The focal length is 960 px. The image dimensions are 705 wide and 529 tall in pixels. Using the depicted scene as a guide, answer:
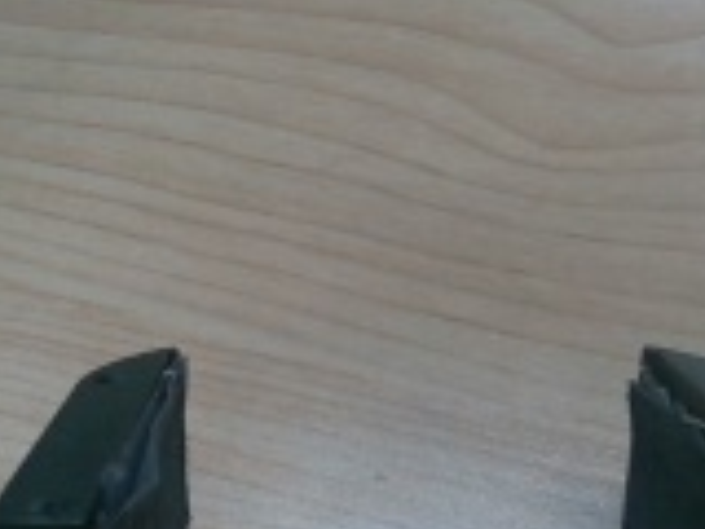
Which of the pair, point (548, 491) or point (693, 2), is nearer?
point (548, 491)

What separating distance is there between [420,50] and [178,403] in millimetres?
99

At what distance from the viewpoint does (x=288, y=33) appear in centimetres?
18.6

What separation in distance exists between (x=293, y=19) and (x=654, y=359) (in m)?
0.116

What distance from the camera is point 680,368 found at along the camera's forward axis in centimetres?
9.1

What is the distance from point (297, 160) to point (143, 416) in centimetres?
8.6

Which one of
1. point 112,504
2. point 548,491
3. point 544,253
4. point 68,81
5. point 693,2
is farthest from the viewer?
point 68,81

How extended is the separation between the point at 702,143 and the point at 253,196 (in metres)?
0.071

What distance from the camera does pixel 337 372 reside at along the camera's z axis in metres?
0.136

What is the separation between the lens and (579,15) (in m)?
0.172

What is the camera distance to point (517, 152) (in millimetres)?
155

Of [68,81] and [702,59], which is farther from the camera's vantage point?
[68,81]

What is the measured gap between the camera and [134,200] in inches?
6.54

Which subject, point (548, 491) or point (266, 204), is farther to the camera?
point (266, 204)

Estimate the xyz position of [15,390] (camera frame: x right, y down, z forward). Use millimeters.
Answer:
(-52, 20, 146)

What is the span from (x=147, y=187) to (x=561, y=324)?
0.076 metres

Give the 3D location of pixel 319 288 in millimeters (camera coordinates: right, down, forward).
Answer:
(-5, 4, 146)

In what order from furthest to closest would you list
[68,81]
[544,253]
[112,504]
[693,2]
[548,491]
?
1. [68,81]
2. [693,2]
3. [544,253]
4. [548,491]
5. [112,504]

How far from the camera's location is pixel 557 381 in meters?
0.128

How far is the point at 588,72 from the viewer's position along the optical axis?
16.3cm

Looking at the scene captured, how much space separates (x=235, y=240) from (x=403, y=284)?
0.030m

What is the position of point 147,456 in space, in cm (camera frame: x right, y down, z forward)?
(-1.8, 1.7, 8.2)

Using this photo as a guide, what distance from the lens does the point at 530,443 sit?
0.123 meters
